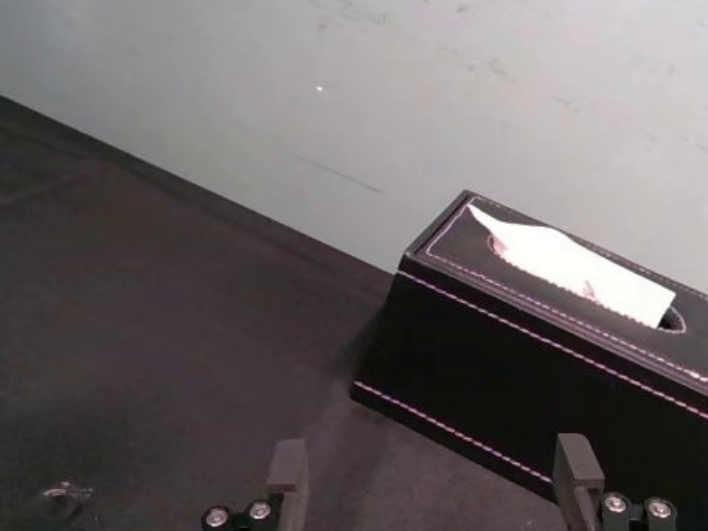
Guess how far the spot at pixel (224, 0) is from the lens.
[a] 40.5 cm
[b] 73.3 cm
b
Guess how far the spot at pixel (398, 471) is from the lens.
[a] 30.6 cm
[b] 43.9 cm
a
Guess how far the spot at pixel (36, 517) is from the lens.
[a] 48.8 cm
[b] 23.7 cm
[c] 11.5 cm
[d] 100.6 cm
b
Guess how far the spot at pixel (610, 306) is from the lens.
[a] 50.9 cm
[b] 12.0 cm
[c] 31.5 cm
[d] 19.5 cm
c
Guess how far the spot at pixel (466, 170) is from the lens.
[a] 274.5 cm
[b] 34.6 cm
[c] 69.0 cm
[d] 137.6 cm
c
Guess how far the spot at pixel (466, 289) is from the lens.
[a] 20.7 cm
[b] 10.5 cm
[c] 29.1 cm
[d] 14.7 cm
c
